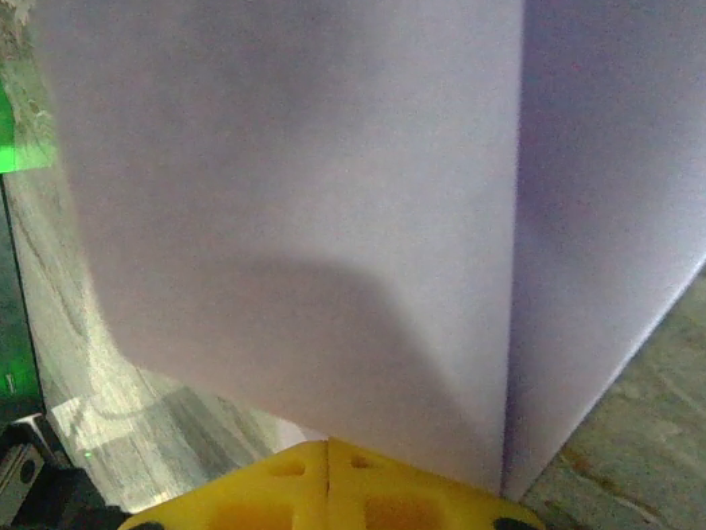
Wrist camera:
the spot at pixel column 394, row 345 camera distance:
76 mm
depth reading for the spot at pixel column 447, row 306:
67 mm
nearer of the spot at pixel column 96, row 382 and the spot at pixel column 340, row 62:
The spot at pixel column 340, row 62
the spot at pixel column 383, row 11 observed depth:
62 mm
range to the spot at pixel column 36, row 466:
141 mm
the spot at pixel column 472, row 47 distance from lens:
55 mm
